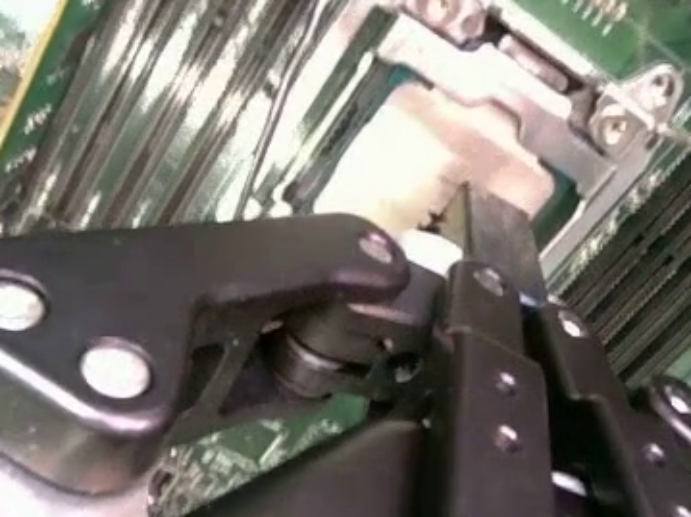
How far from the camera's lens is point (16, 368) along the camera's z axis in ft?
0.22

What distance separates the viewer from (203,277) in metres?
0.09

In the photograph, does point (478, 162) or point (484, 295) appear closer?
point (484, 295)

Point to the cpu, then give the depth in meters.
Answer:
(412, 145), 0.163 meters

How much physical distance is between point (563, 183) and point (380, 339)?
78 millimetres

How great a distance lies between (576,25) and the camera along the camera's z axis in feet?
0.51

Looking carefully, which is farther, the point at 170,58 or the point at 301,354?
the point at 170,58

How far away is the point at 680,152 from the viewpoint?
6.67 inches

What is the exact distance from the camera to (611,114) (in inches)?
6.25

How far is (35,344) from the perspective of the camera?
0.07m

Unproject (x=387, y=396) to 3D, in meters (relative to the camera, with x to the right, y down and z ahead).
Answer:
(0.006, 0.021, 0.114)

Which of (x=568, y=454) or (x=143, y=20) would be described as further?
(x=143, y=20)

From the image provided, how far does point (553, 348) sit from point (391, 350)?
25 mm

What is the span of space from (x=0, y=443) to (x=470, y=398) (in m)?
0.05

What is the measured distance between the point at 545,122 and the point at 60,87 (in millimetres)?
98

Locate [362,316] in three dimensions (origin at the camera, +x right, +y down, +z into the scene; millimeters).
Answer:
(3, 8, 107)

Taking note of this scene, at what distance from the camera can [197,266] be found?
9.0 centimetres

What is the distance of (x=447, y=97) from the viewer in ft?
0.52
